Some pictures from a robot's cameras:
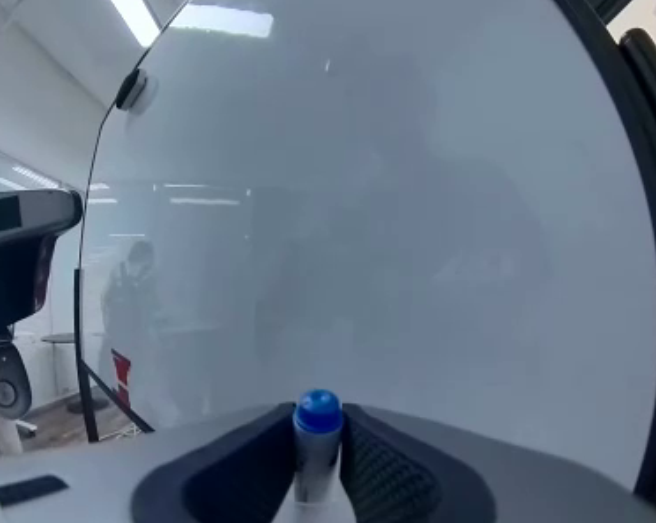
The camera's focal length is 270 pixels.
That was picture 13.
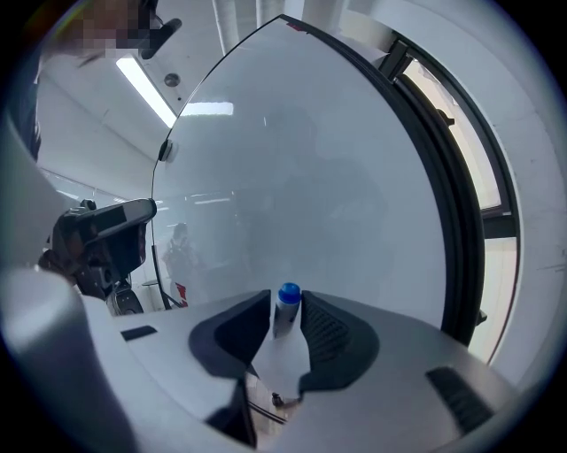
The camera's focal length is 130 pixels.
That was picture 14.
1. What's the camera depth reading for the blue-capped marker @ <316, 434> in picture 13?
About 8.7 centimeters.
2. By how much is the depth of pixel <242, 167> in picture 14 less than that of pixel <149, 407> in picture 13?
11.9 centimeters.
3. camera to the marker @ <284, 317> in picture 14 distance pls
About 9.4 centimeters.
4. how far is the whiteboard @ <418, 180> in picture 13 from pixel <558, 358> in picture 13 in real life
About 11.2 centimeters.
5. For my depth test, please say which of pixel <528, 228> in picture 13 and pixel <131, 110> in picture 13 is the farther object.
Pixel <131, 110> in picture 13.
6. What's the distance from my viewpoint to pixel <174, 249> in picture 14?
About 38.2 centimeters.
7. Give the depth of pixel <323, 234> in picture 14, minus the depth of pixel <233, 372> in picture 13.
-7.8 centimeters.
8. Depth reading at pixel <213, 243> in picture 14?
About 23.8 centimeters.
